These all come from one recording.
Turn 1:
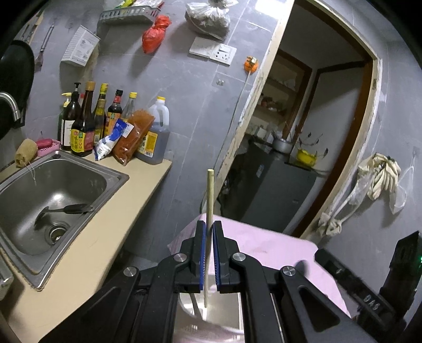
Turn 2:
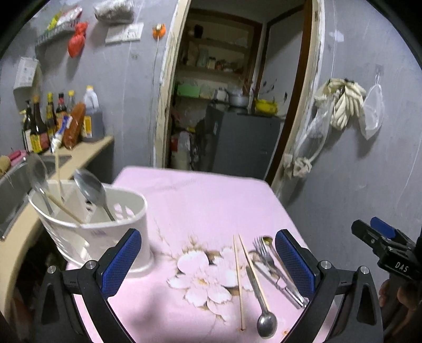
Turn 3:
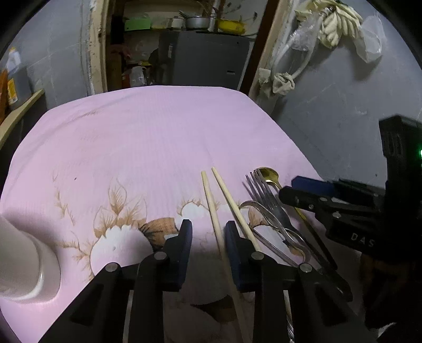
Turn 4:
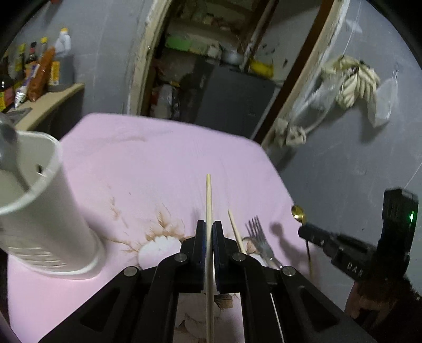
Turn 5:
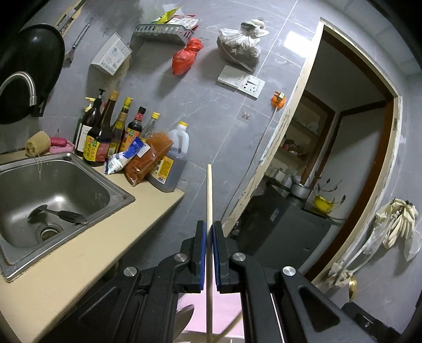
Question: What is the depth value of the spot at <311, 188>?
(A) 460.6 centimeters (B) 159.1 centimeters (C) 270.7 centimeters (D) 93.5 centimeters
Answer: (B) 159.1 centimeters

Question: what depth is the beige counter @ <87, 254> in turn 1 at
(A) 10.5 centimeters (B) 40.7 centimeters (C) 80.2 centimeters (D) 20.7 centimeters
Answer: (D) 20.7 centimeters

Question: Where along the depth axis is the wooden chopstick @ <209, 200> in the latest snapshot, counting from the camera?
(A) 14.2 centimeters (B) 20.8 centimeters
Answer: (A) 14.2 centimeters

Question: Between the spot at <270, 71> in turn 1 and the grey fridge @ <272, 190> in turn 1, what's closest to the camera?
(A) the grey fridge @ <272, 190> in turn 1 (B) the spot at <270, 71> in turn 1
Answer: (A) the grey fridge @ <272, 190> in turn 1

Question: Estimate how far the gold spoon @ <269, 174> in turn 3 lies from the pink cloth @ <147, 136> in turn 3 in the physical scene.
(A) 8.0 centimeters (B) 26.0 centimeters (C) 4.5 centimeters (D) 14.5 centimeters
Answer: (D) 14.5 centimeters

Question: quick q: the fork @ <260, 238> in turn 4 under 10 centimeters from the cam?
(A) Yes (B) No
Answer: (B) No

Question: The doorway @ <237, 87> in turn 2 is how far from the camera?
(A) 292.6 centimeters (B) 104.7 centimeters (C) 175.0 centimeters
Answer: (C) 175.0 centimeters

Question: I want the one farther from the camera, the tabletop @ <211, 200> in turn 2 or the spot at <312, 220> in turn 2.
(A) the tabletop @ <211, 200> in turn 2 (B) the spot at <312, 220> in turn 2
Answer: (B) the spot at <312, 220> in turn 2

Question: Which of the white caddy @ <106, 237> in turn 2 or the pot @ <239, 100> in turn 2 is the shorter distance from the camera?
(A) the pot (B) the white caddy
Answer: (B) the white caddy

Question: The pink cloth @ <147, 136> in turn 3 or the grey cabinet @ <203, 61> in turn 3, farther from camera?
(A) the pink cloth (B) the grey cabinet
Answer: (B) the grey cabinet

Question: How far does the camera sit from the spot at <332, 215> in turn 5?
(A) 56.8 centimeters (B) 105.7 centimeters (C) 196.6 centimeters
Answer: (B) 105.7 centimeters

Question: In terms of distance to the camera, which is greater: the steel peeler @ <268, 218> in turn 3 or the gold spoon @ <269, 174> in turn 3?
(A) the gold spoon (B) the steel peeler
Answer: (A) the gold spoon

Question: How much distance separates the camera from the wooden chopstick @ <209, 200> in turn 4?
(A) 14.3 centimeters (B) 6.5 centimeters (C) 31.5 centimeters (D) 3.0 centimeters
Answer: (A) 14.3 centimeters

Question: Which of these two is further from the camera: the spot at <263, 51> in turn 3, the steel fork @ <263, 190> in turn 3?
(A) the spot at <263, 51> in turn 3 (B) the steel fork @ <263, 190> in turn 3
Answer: (A) the spot at <263, 51> in turn 3

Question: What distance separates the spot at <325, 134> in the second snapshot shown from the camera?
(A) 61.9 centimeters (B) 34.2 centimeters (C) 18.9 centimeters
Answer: (A) 61.9 centimeters

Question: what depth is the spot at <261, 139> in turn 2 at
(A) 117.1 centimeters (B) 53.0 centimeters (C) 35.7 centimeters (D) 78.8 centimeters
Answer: (A) 117.1 centimeters

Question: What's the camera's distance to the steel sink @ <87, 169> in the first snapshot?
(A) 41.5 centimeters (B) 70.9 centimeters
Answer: (A) 41.5 centimeters

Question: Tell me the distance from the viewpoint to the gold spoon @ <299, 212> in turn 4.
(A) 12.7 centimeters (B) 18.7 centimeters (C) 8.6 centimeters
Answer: (B) 18.7 centimeters

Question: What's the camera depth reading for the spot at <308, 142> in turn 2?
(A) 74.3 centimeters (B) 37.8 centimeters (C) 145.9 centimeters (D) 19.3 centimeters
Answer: (A) 74.3 centimeters

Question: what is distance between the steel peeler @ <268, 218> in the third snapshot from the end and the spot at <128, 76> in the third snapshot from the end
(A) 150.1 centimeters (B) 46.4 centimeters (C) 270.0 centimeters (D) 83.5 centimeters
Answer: (A) 150.1 centimeters

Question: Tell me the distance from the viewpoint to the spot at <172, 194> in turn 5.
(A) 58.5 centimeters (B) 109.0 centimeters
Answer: (A) 58.5 centimeters

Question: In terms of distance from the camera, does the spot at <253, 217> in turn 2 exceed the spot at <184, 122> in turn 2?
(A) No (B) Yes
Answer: (A) No

